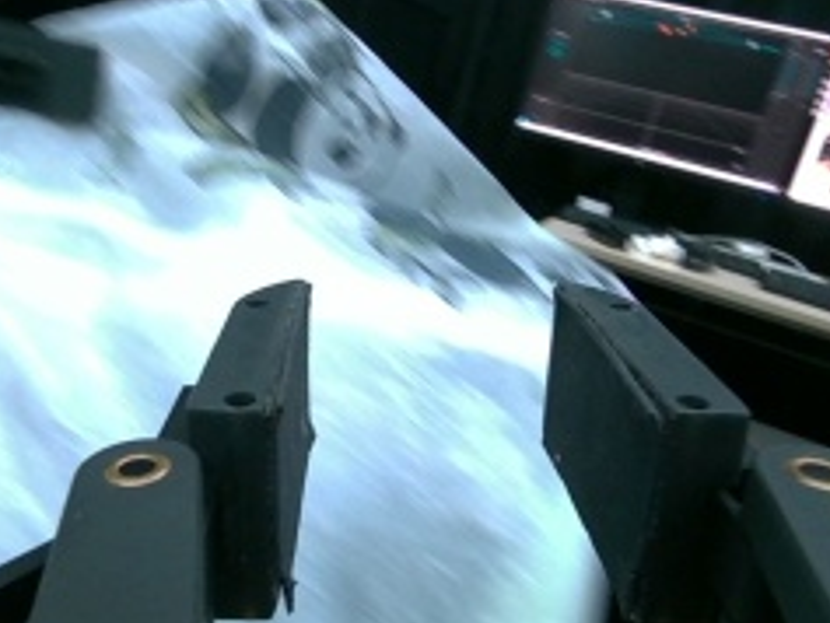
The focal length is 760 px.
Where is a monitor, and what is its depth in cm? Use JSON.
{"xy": [670, 85], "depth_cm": 169.2}
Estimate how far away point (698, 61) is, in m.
1.66
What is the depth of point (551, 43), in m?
1.77
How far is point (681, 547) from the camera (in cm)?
7.6
